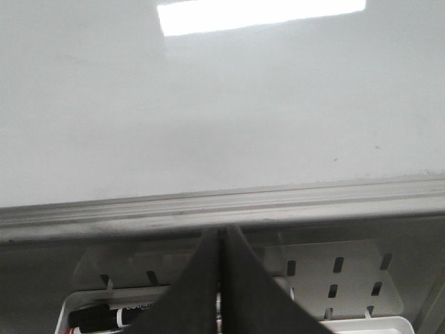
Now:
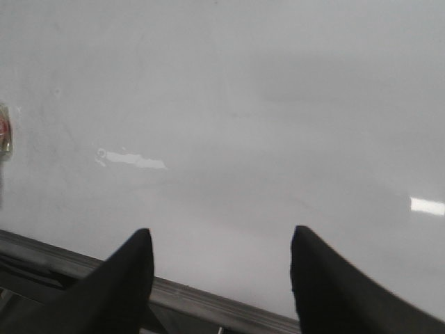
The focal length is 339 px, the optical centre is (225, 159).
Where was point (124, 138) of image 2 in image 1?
out of view
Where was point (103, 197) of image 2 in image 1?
out of view
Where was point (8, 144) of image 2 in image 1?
out of view
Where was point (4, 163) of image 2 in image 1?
out of view
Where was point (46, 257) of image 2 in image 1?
out of view
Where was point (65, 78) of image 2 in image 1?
out of view
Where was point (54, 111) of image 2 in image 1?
out of view
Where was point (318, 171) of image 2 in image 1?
[82, 26]
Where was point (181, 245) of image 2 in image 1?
out of view
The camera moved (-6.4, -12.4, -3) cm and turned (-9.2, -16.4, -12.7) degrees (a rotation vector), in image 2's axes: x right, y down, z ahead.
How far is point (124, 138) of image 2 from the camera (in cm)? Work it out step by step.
Same point in image 1: out of view, so can't triangulate
Depth by eye: about 26.8 cm
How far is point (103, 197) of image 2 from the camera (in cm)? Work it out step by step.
Same point in image 1: out of view, so can't triangulate
Depth by eye: about 28.0 cm
